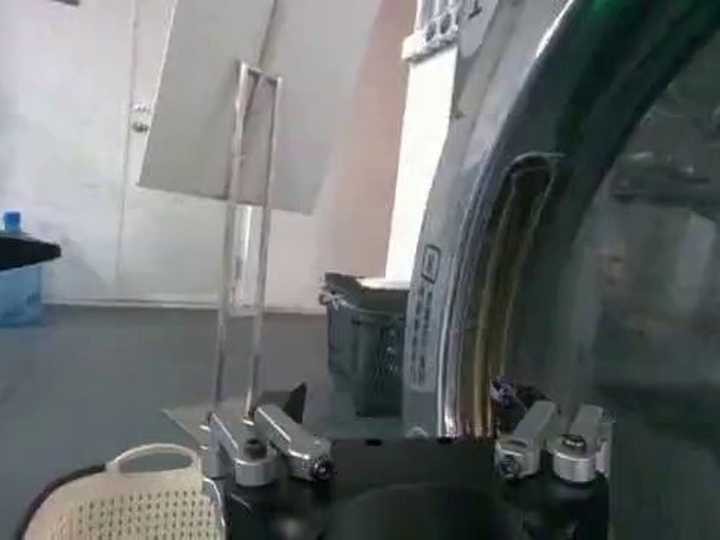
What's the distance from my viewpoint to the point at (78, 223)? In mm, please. Approximately 3140 mm.
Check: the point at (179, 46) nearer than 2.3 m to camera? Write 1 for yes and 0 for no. 1
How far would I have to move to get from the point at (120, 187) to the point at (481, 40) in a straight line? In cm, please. Approximately 334.3 cm.
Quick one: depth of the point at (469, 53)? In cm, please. Approximately 36.4 cm.
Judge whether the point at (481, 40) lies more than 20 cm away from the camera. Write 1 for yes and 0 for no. 1
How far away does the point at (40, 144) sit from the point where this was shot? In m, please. Approximately 3.016 m.
